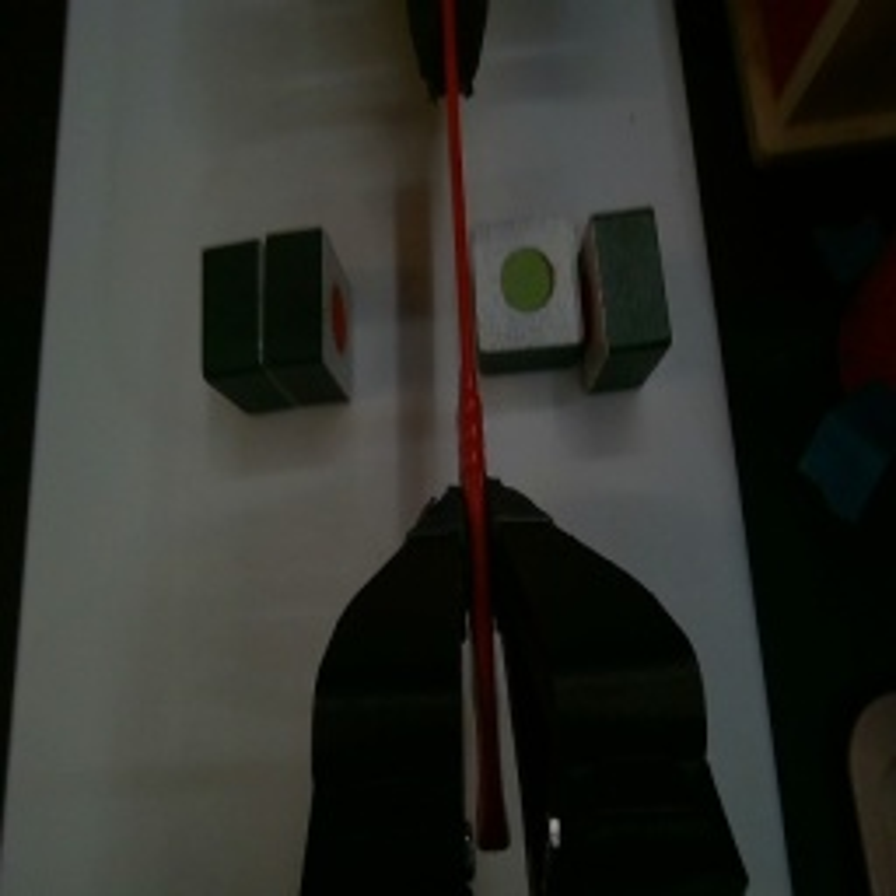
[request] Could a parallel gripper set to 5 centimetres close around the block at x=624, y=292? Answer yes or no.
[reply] yes
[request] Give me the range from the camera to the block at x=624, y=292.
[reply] 19.4 centimetres
